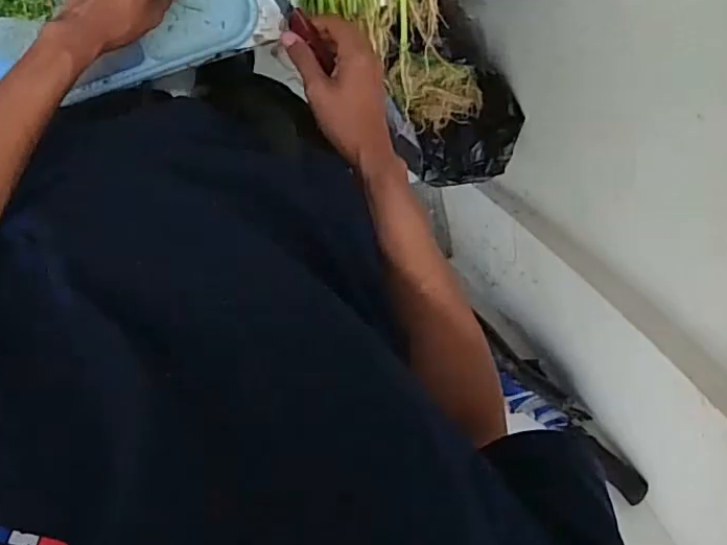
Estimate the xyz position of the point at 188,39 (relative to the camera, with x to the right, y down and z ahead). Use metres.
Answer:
(-0.173, -0.241, 0.615)

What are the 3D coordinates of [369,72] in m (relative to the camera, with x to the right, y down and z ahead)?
(0.011, -0.175, 0.555)

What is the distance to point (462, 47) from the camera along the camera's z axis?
1193 millimetres

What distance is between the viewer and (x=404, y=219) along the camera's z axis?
1.745 ft

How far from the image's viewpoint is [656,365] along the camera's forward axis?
80.6cm

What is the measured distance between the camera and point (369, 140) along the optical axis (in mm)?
548

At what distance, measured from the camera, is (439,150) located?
1.157 m

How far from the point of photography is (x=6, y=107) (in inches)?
15.52

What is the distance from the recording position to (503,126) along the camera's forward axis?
1140mm

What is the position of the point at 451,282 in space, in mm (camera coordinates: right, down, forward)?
(72, 9, 518)

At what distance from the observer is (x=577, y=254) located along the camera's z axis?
1018 mm

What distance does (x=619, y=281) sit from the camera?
89.5 cm
